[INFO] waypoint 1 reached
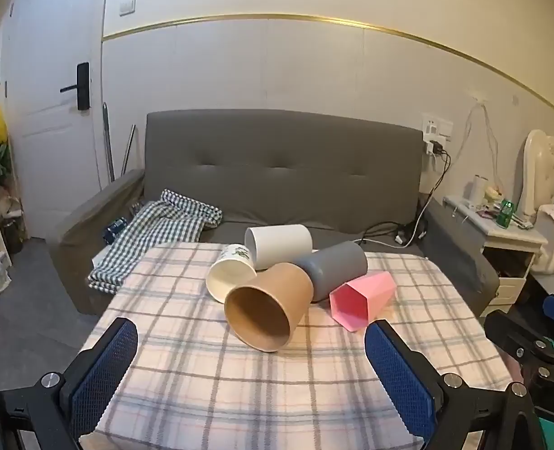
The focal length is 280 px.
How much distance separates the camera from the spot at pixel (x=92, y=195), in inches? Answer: 51.4 inches
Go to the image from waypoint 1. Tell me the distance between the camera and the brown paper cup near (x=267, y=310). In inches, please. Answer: 14.7 inches
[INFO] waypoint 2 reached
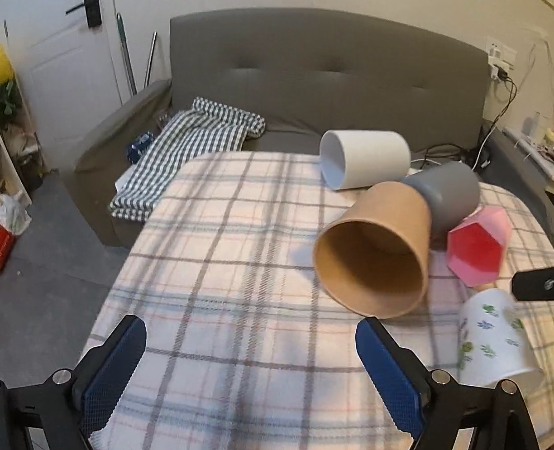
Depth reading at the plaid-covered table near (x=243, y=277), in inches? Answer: 9.5 inches
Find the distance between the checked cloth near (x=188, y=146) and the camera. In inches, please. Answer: 29.2 inches
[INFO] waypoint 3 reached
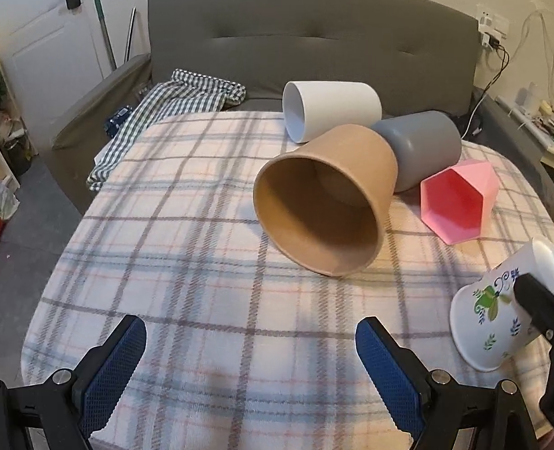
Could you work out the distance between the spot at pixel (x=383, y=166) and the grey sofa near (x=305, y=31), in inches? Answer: 31.9 inches
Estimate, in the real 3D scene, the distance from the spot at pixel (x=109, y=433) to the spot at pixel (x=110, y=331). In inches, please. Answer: 2.9 inches
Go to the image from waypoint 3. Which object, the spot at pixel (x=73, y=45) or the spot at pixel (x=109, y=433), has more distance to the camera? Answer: the spot at pixel (x=73, y=45)
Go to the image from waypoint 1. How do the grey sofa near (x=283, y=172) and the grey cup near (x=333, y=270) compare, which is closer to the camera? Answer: the grey cup
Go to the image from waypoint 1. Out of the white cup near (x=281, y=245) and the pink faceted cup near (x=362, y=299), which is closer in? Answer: the pink faceted cup
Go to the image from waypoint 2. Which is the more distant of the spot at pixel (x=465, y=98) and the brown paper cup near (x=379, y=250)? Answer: the spot at pixel (x=465, y=98)
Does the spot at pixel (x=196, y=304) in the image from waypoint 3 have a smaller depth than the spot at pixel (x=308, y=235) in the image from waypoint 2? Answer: yes
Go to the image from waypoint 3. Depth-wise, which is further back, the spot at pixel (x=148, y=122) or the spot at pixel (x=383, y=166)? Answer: the spot at pixel (x=148, y=122)
